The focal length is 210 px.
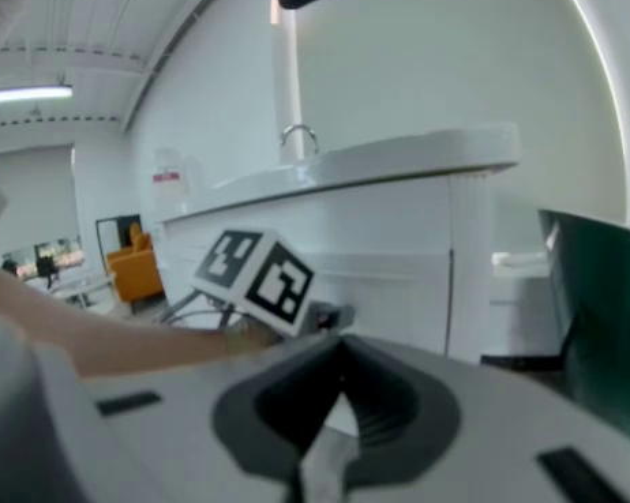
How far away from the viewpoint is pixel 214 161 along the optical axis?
4.124ft

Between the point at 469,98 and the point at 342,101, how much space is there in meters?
0.574

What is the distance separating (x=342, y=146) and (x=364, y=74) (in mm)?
369

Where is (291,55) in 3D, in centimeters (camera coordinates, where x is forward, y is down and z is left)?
(88.4, -110.2, 16.9)

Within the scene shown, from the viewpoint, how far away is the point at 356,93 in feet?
2.614

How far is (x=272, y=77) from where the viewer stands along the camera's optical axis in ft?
2.745

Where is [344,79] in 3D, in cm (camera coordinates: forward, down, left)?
(80.7, -83.6, -12.3)

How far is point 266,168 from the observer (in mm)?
987

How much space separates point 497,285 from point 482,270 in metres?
0.523

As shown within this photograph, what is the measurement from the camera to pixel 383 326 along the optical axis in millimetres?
300

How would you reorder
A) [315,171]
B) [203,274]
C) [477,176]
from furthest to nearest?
[315,171]
[477,176]
[203,274]

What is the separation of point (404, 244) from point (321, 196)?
0.138 metres

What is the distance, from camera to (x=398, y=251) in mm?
255

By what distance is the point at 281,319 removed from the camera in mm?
153

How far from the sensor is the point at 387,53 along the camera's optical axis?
2.148ft

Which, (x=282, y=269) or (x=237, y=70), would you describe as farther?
(x=237, y=70)

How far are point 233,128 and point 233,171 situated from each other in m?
0.255

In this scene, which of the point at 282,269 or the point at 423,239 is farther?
the point at 423,239

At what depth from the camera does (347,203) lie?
0.278 metres

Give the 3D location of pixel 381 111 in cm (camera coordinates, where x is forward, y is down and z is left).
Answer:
(76.3, -62.3, -28.2)

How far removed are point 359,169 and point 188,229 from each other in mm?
549

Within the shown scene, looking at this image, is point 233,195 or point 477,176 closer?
point 477,176

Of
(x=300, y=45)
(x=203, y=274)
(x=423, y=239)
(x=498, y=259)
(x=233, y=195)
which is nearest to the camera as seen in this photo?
(x=203, y=274)
